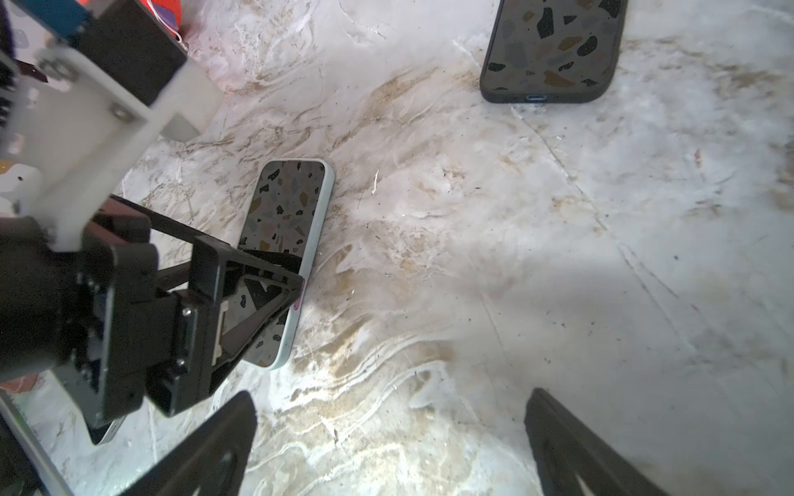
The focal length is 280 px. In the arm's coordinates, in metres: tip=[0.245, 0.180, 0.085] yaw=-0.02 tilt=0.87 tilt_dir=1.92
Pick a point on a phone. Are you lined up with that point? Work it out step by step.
Phone: at (555, 40)
Going straight down, the gripper lands at: (439, 382)
Error right in the picture ≈ 0.087 m
Error up in the picture ≈ 0.185 m
Picture right, in the arm's axes = (cos(yaw), sin(yaw)) = (cos(-0.02), sin(-0.02)) = (1.000, -0.020)
Picture up, in the arm's axes = (-sin(yaw), cos(yaw)) = (0.020, 1.000)
Move = error right · picture right + error up · picture up = 0.087 · (1.000, -0.020) + 0.185 · (0.020, 1.000) = (0.091, 0.183) m
New position = tip + move = (0.245, 0.180) + (0.091, 0.183) = (0.336, 0.363) m
Length of the move = √(0.091² + 0.183²) = 0.204 m
Lined up (within 0.02 m)? 0.204 ≥ 0.02, so no
